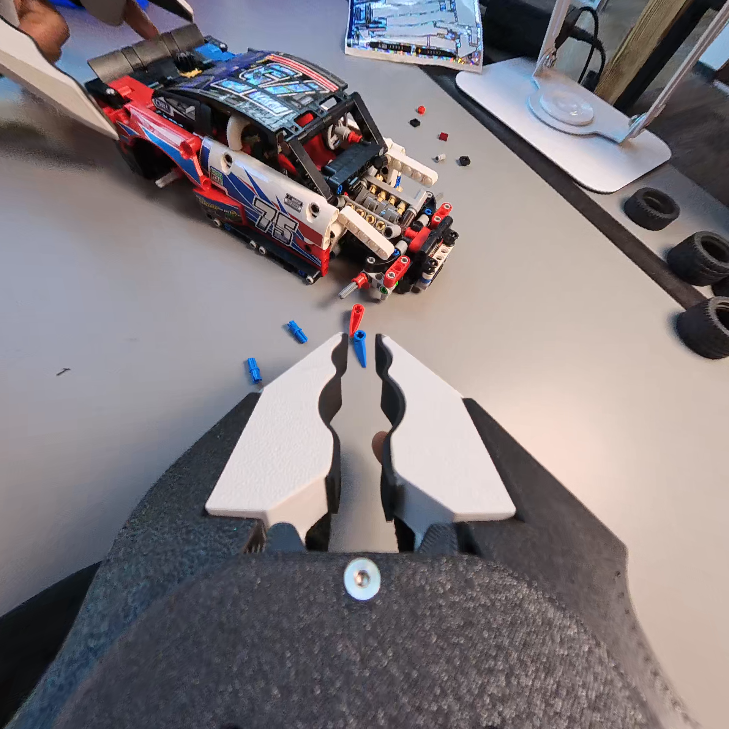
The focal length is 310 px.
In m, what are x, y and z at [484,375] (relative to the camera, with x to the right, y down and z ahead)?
(0.078, 0.007, 0.198)

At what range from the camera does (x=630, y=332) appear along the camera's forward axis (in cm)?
23.0

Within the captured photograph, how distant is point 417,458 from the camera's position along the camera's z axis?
0.075 metres

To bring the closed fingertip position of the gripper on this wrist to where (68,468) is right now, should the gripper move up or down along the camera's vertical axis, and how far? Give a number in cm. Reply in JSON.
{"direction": "down", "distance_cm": 6.4}

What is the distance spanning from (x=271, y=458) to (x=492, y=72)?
50.9 cm

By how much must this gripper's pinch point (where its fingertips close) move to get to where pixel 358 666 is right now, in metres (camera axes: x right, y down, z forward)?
(-0.001, 0.055, -0.112)

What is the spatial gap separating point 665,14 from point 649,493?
102.23 inches

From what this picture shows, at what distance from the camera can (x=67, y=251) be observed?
19.4 centimetres

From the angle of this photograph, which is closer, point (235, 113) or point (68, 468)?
point (68, 468)

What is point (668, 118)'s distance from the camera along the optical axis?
1967 millimetres

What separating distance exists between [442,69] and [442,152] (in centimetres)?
16.3

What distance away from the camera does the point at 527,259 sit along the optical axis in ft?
0.814

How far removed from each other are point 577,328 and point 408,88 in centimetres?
31.6

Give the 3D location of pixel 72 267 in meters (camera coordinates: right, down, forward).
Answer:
(-0.182, -0.061, 0.190)

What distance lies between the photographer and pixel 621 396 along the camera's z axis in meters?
0.205

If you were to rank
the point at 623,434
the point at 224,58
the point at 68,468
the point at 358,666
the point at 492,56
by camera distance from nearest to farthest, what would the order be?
the point at 358,666 → the point at 68,468 → the point at 623,434 → the point at 224,58 → the point at 492,56

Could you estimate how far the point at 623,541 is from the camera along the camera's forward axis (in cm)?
16.6

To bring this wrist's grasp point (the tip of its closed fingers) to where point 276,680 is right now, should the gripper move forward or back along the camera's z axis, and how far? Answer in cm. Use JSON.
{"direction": "back", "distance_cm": 11.3}

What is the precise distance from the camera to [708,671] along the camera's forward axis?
0.147 meters

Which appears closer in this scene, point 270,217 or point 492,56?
point 270,217

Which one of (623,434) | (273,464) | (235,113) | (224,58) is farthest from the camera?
(224,58)

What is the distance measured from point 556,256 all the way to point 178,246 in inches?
11.40

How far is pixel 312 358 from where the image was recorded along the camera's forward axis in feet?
0.369

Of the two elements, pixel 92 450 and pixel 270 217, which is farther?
pixel 270 217

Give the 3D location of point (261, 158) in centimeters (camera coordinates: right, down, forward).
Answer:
(-6.6, -13.2, 19.6)

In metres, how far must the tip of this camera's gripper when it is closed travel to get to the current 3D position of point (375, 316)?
0.057

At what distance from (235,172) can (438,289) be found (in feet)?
0.495
